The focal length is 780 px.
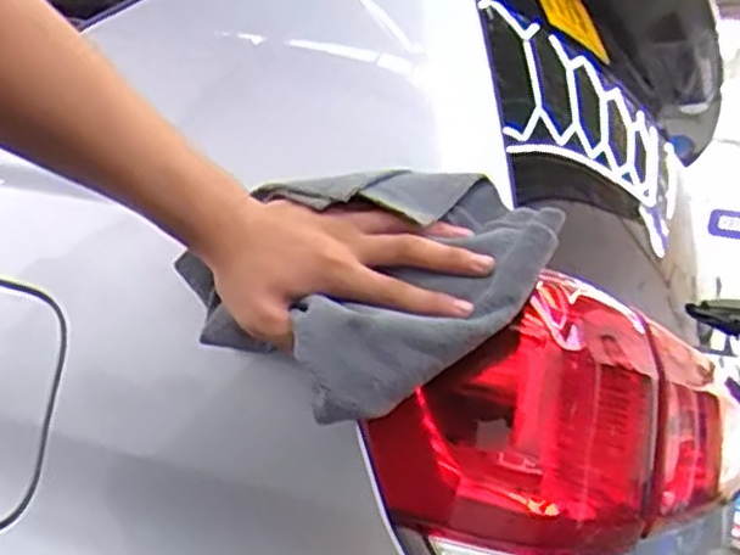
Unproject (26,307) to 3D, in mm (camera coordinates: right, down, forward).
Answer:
(-269, 23, 612)

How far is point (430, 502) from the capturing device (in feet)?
1.562

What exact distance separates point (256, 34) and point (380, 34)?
1.554ft

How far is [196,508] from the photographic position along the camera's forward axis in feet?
1.732

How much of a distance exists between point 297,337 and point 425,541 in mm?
147

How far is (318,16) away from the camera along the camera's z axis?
165.8 cm

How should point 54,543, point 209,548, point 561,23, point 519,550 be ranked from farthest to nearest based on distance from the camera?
point 561,23
point 54,543
point 209,548
point 519,550

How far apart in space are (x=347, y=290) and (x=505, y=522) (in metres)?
0.171

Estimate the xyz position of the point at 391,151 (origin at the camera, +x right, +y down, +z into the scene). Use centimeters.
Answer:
(4.0, -23.5, 146.0)

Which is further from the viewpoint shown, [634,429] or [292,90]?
[292,90]

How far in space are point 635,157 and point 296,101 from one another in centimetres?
103.4

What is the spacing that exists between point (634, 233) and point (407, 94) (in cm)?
61.6

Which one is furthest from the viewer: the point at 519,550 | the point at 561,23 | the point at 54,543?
the point at 561,23

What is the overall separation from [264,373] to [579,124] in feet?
1.434

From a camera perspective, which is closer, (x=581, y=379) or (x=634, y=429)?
(x=581, y=379)

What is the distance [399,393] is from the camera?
45.5cm

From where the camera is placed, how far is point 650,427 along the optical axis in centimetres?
53.9

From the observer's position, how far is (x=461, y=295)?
0.485 m

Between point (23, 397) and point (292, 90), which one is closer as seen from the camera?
point (23, 397)

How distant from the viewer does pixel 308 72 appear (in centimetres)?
170.7

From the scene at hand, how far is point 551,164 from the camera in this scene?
100.4 cm

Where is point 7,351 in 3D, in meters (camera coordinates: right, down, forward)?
(-0.283, 0.058, 0.611)

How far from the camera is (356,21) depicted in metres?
1.540
